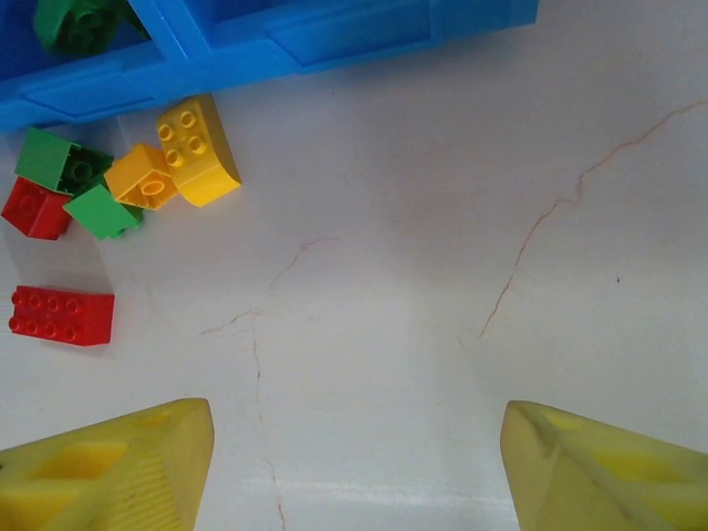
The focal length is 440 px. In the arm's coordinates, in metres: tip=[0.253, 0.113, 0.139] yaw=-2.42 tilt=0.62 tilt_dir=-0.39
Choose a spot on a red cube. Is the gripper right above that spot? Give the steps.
Red cube: at (33, 208)
Where the gripper would land: (434, 353)
Gap right in the image ~ -0.248 m
Gap up in the image ~ 0.083 m
Image right, in the arm's axes = (cos(yaw), sin(yaw)) = (cos(-2.42), sin(-2.42)) = (-0.751, -0.661)
Image up, in the arm's axes = (-sin(yaw), cos(yaw)) = (0.661, -0.751)
Move = gap right * image right + gap up * image up = -0.248 * (-0.751, -0.661) + 0.083 * (0.661, -0.751) = (0.241, 0.102) m
New position = tip + move = (0.253, 0.113) + (0.241, 0.102) = (0.494, 0.215) m
Distance to move = sqrt(0.241**2 + 0.102**2) = 0.262 m
Lined up (within 0.02 m)? 0.262 >= 0.02, so no
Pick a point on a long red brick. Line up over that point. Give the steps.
Long red brick: at (61, 315)
Where the gripper would land: (434, 353)
Gap right in the image ~ -0.223 m
Gap up in the image ~ 0.015 m
Image right, in the arm's axes = (cos(yaw), sin(yaw)) = (cos(-2.42), sin(-2.42)) = (-0.751, -0.661)
Image up, in the arm's axes = (-sin(yaw), cos(yaw)) = (0.661, -0.751)
Move = gap right * image right + gap up * image up = -0.223 * (-0.751, -0.661) + 0.015 * (0.661, -0.751) = (0.177, 0.136) m
New position = tip + move = (0.253, 0.113) + (0.177, 0.136) = (0.430, 0.249) m
Distance to move = sqrt(0.177**2 + 0.136**2) = 0.223 m
Lined up before the move (within 0.02 m)? 0.223 >= 0.02, so no
